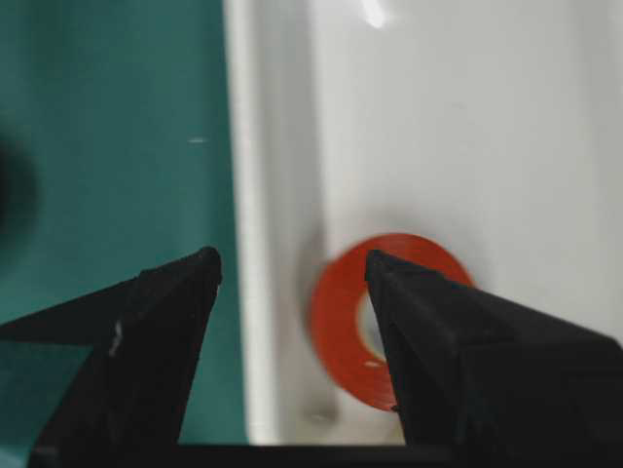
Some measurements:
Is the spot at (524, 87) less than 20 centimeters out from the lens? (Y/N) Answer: N
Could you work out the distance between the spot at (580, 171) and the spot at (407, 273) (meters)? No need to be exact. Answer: Approx. 0.22 meters
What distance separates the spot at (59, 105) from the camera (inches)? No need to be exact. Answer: Approx. 11 inches
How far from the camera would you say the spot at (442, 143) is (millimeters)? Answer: Approx. 301 millimeters
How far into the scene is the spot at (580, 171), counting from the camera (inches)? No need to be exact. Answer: Approx. 12 inches
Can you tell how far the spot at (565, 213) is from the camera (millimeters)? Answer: Approx. 305 millimeters
